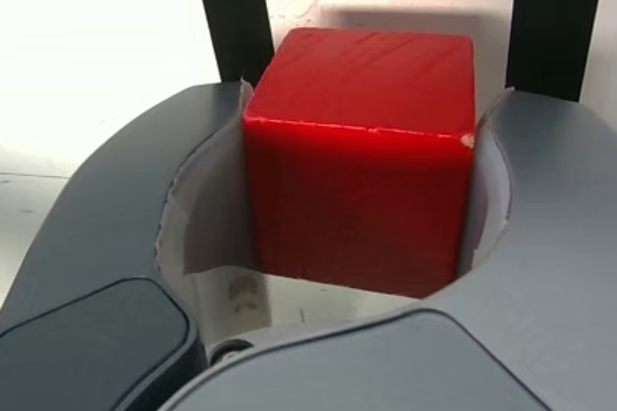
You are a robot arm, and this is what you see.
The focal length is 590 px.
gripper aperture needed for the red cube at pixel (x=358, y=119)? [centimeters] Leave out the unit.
4.0
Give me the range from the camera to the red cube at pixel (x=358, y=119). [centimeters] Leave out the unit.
10.7
